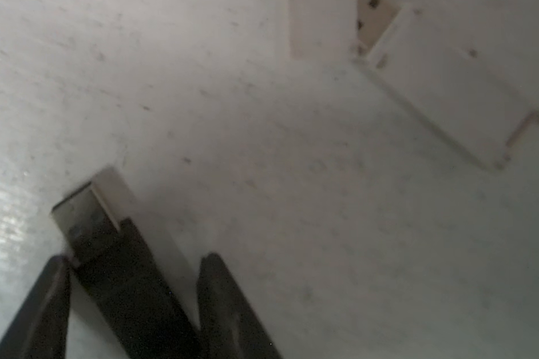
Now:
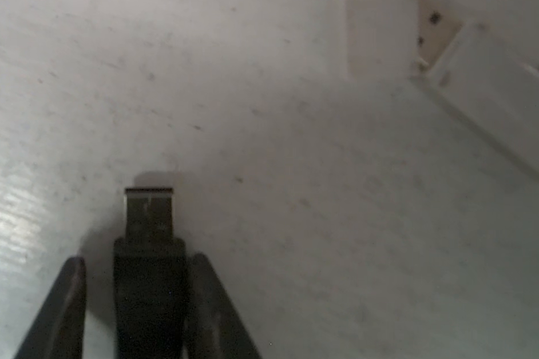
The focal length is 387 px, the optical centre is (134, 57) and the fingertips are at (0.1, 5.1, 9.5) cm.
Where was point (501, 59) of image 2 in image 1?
[436, 43]
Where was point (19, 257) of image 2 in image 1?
out of view
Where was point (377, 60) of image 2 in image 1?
[318, 43]
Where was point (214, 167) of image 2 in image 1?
[163, 147]
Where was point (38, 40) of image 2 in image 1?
out of view
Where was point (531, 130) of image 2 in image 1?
[462, 111]
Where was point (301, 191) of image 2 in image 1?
[247, 172]
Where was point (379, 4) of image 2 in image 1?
out of view
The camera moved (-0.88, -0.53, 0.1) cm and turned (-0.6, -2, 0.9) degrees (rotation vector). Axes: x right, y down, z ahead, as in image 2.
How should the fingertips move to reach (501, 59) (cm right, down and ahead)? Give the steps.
Same point in image 1: (436, 43)
Lens distortion: small
With the camera's turn undone = (436, 43) rotated by (0.6, 2, -0.9) degrees = (458, 33)
Parallax in x = 458 - 501 = -43 px
Pixels from centre = 458 - 134 = 324 px
Depth = (focal length * move right - pixels from centre * move ahead) / parallax = (387 * (-0.88) - 324 * 0.1) / (-43) = (-340.56 - 32.4) / (-43) = -372.96 / (-43) = 8.7 cm
Right of the camera = (x - centre x) * depth / focal length = (501 - 134) * 8.7 / 387 = 8.3 cm
Down from the camera = (y - centre y) * depth / focal length = (59 - 57) * 8.7 / 387 = 0.0 cm
From the fingertips = (right, down, depth) - fingertips = (8.3, 0.0, 8.7) - (0.1, 5.1, 9.5) = (8.2, -5.1, -0.8) cm
Between the fingers? no
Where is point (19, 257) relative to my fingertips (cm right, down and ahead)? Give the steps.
Same point in image 1: out of view, so can't triangulate
Estimated depth ≈ 9.7 cm
Right of the camera ≈ -2.9 cm
Down from the camera ≈ 4.7 cm
From the fingertips = (right, down, depth) - fingertips = (-2.9, 4.7, 9.7) - (0.1, 5.1, 9.5) = (-3.0, -0.4, 0.2) cm
Between the fingers? maybe
